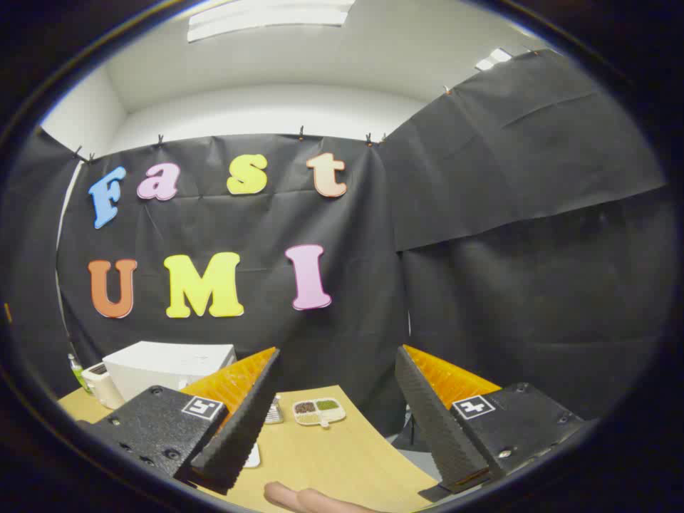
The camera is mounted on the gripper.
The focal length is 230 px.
The image puts the microwave oven at x=169, y=367 at a depth of 16.5 inches.
Measured from the camera, the black cloth wall at x=514, y=249 is 20.8 inches away.
The distance between the lens and the spot at x=429, y=110 is 28.7 inches.
